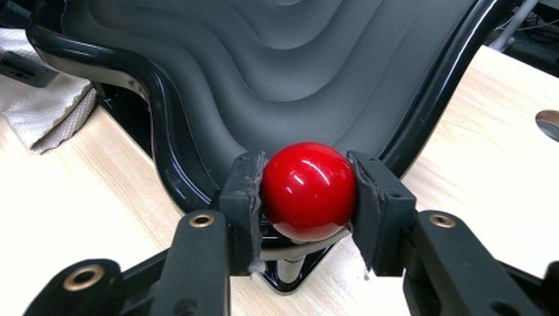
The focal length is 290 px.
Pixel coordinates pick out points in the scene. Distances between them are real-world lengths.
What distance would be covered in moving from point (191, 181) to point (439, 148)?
0.819ft

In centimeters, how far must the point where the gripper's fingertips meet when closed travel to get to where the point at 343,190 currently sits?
3.0

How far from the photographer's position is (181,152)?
0.449 ft

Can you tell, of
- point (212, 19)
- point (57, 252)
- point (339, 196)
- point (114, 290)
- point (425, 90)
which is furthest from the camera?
point (57, 252)

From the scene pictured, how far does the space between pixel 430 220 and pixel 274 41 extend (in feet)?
0.47

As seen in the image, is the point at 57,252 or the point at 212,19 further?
the point at 57,252

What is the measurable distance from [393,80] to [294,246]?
9.4cm

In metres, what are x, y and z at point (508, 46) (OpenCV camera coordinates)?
(1.152, -0.560, 1.431)

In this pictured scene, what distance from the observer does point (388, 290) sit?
0.20m

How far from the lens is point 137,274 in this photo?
0.209ft

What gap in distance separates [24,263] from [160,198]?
10.2cm

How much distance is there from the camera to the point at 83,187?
24.3 cm

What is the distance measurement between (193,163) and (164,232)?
112 mm

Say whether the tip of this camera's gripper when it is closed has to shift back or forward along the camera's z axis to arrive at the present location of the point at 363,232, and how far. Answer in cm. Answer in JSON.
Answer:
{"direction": "back", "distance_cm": 2.9}

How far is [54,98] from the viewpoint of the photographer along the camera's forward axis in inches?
11.84

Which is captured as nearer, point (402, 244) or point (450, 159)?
point (402, 244)

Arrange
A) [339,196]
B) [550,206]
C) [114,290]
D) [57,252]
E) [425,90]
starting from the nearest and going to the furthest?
1. [114,290]
2. [339,196]
3. [425,90]
4. [57,252]
5. [550,206]

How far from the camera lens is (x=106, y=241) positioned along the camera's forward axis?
8.60 inches

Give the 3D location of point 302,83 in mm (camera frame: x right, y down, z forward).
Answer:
(14, -43, 166)

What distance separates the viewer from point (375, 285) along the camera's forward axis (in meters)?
0.21

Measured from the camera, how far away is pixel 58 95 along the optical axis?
0.992 feet

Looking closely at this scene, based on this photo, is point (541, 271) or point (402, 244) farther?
point (541, 271)

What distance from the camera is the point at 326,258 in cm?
21.6

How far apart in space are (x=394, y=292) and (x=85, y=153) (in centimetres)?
28.7

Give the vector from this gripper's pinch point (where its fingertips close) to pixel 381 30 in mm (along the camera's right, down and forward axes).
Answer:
(45, -73, 37)

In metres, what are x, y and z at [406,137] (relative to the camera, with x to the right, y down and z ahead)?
(0.046, -0.007, 0.103)

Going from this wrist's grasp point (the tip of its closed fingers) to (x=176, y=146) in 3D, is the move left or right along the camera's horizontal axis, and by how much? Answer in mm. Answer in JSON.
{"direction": "left", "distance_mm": 57}
